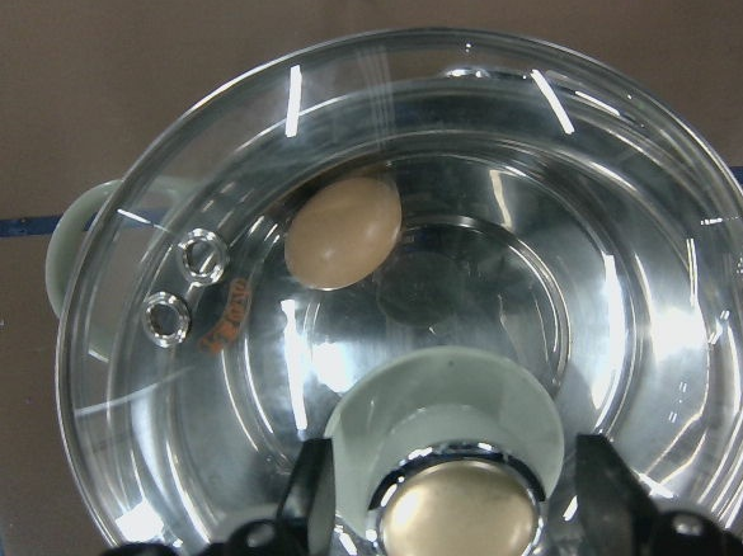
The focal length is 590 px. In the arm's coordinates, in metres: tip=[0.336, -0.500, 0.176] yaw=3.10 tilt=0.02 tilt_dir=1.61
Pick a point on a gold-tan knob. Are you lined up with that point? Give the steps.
Gold-tan knob: pixel (460, 521)
Spot straight below the gripper: (453, 468)
Gap right in the image ≈ 0.000 m
Gap up in the image ≈ -0.004 m
Image right, in the arm's axes = (cos(yaw), sin(yaw)) = (cos(3.10), sin(3.10)) = (-0.999, 0.042)
Image up, in the arm's axes = (-sin(yaw), cos(yaw)) = (-0.042, -0.999)
Move = gap right × image right + gap up × image up = 0.000 × (-0.999, 0.042) + (-0.004) × (-0.042, -0.999) = (0.000, 0.004) m
Goal = tip + move = (0.336, -0.500) + (0.000, 0.004) = (0.336, -0.496) m
Distance to move = √(0.000² + 0.004²) = 0.004 m
Lined up (within 0.02 m)? 0.004 < 0.02, so yes
